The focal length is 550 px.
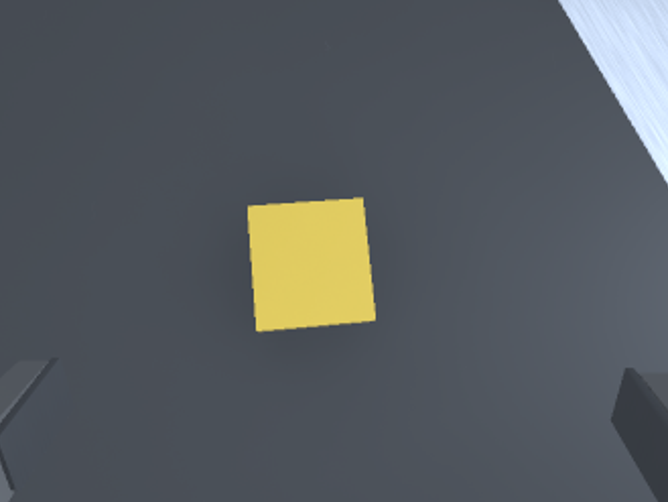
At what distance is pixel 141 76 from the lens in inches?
6.52

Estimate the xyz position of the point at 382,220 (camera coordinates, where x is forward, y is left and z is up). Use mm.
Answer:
(166, -15, 9)

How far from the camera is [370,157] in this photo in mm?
169

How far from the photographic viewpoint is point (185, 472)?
0.150 m

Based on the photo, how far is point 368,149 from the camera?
169 mm

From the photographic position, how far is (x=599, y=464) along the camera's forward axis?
6.36 inches

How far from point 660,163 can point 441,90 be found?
0.074 meters

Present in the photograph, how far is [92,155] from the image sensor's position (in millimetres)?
160

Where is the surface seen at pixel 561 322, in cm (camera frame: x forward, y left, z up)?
(16.7, -6.8, -2.1)

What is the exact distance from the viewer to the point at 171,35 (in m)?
0.169

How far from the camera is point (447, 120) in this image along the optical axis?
17.4cm
